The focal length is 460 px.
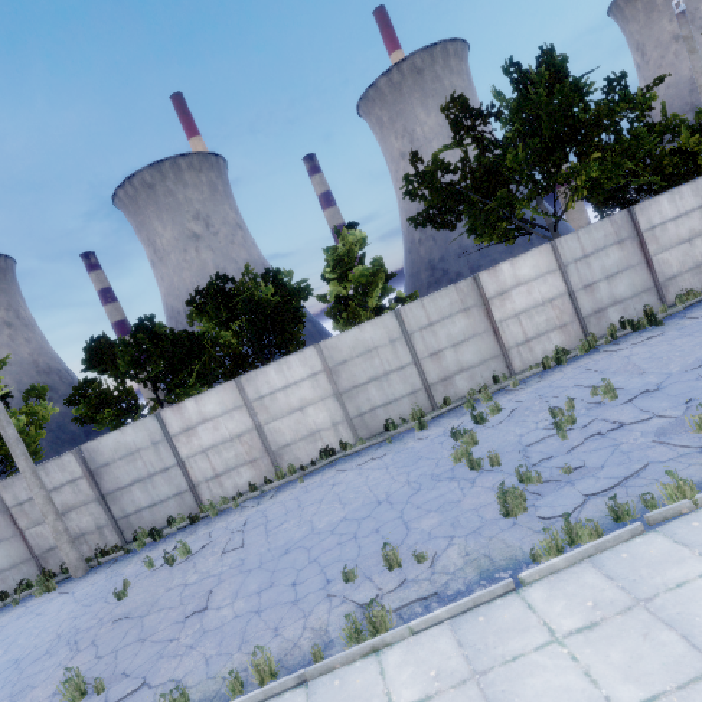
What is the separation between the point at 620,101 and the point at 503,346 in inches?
410

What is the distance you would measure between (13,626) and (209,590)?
7258 millimetres

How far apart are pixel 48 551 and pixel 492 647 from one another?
1554cm

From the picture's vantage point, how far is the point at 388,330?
15.6 meters

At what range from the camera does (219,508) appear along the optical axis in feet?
47.5

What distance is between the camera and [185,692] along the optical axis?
6.21m

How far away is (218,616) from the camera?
8272 millimetres

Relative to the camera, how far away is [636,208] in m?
16.5

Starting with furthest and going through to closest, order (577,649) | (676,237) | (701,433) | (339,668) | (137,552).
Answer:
(676,237) > (137,552) > (701,433) > (339,668) > (577,649)

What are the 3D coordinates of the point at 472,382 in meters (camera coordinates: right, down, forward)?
(4.12, 1.15, 16.11)

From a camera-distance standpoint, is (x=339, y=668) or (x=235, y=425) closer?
(x=339, y=668)

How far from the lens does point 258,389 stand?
15357 mm

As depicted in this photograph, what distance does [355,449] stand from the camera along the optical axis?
14884 millimetres

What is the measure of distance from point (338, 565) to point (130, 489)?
983 centimetres

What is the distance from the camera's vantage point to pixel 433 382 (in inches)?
627

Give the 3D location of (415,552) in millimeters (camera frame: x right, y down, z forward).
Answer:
(1081, 3450, 7744)

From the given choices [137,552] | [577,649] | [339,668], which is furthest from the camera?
[137,552]

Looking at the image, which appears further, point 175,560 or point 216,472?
point 216,472

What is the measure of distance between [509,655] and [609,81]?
20.6 metres

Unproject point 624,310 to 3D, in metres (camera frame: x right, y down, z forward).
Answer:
(9.40, -1.33, 16.60)

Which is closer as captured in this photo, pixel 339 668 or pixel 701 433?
pixel 339 668

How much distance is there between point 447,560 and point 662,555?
287cm

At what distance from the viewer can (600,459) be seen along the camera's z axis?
855 centimetres
